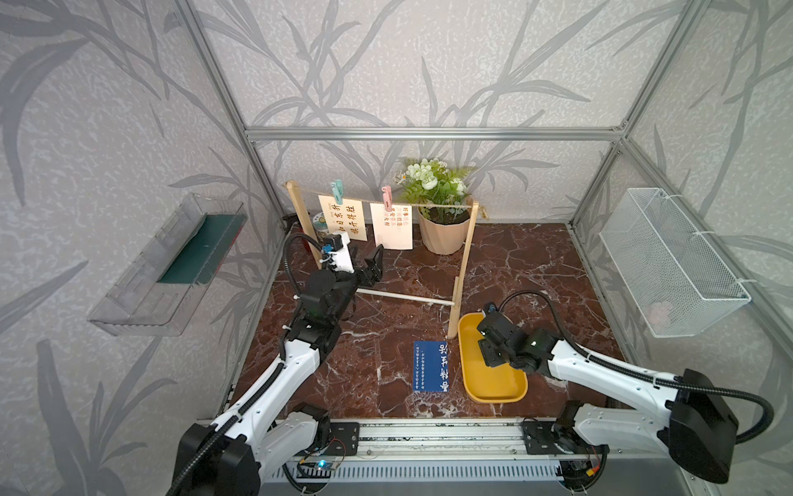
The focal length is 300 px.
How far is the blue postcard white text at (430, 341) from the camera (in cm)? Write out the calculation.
Opposite edges: (413, 341), (447, 341)
Real size ≈ 10.2 cm
Size in the image = 447 - 413 = 34 px
Depth = focal length · real size / size in the image = 300 · 10.2 / 34 = 90.0 cm
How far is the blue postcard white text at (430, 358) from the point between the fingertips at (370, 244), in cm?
38.6
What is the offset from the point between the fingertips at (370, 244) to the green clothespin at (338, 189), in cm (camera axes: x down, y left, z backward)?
-11.7, 5.4, 9.9
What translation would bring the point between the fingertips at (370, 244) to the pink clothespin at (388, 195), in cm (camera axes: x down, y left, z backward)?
-10.2, -5.4, 11.2
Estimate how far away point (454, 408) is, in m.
0.798
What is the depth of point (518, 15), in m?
0.746
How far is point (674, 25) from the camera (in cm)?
75.9
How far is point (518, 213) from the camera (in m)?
1.246
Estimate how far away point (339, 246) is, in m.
0.639
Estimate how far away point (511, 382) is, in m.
0.837
